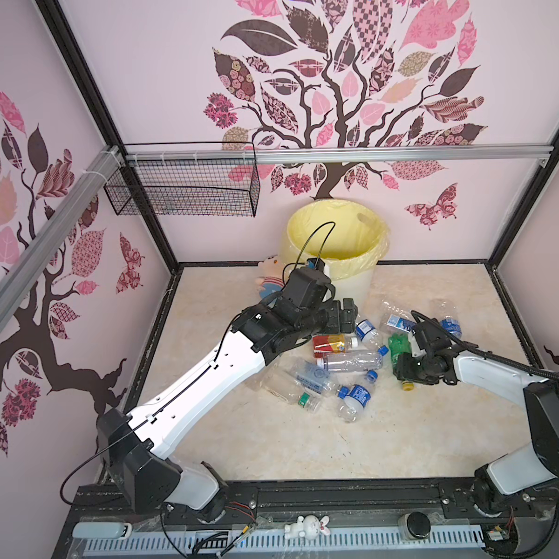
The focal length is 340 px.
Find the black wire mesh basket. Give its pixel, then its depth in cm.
(219, 186), 81.0 cm
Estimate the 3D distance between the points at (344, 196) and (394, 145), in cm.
21.1
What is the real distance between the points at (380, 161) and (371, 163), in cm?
2.9
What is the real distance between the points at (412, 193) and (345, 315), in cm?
61.1
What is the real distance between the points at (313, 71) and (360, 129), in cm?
18.8
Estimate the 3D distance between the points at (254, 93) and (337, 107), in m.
0.210
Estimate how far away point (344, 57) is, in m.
0.781
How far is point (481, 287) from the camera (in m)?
1.168
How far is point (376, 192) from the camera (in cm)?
107.2
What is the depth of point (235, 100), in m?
0.845
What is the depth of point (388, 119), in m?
0.892
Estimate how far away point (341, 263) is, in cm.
82.9
